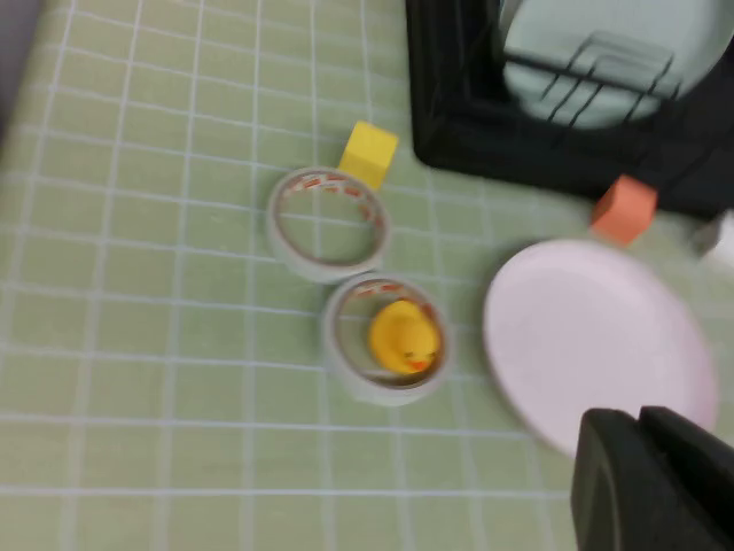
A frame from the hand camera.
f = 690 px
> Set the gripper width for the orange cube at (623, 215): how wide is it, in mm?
44
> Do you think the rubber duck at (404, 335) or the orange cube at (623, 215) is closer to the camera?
rubber duck
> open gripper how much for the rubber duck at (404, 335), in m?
0.05
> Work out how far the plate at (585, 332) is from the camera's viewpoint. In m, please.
0.54
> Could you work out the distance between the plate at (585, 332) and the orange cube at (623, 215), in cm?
11
